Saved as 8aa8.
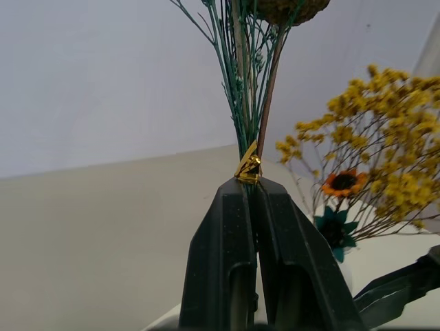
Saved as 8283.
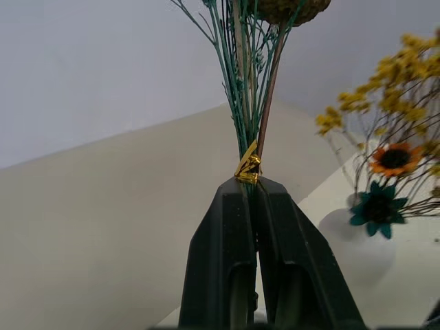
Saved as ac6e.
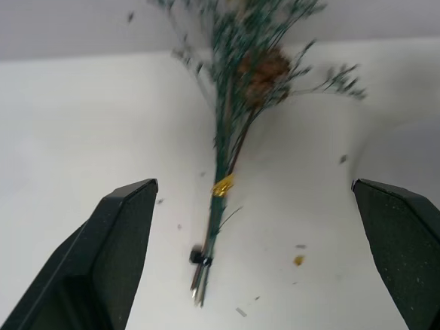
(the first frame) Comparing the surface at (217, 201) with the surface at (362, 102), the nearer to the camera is the surface at (217, 201).
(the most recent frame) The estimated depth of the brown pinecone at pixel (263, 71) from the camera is 19.7 cm.
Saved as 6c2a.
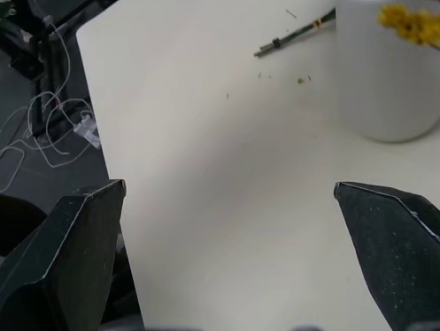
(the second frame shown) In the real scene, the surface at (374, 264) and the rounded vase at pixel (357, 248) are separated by 2.5 cm, point to point.
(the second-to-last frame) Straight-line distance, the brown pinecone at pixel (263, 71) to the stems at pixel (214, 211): 9.9 cm.
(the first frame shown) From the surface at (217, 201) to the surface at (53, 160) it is 53.6 cm.
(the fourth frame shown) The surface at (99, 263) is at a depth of 8.0 cm.
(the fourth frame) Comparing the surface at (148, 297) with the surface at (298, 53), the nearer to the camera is the surface at (148, 297).
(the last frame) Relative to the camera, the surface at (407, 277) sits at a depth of 7.5 cm.
